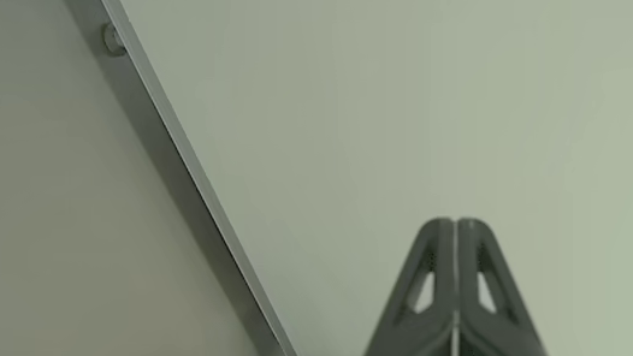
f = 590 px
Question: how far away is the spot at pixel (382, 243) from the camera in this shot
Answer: Close to 29.0 inches.

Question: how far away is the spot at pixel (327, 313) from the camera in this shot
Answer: Close to 33.0 inches.

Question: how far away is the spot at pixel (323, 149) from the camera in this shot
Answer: Close to 26.8 inches.

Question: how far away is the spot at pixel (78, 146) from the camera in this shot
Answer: Close to 27.3 inches.

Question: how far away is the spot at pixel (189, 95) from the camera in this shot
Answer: Close to 27.3 inches.

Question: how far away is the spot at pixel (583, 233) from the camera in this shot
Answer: Close to 25.2 inches.

